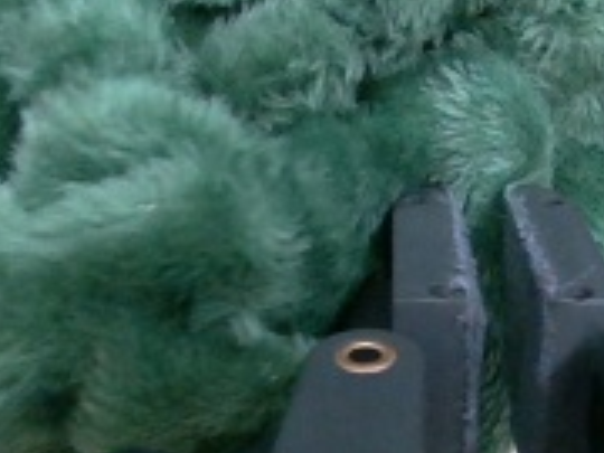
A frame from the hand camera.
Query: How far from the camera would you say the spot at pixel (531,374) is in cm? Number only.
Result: 7.5
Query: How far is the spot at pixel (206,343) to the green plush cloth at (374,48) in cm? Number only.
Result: 4.6
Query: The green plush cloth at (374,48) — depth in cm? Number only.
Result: 10.2
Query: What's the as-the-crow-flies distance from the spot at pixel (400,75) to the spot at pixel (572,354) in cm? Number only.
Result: 5.0
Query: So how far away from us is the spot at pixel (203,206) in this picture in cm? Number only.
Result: 9.0
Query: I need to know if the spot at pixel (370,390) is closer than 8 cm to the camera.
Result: Yes.
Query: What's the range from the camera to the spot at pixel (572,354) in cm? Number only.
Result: 7.0
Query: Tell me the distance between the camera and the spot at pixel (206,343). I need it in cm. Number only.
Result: 9.4
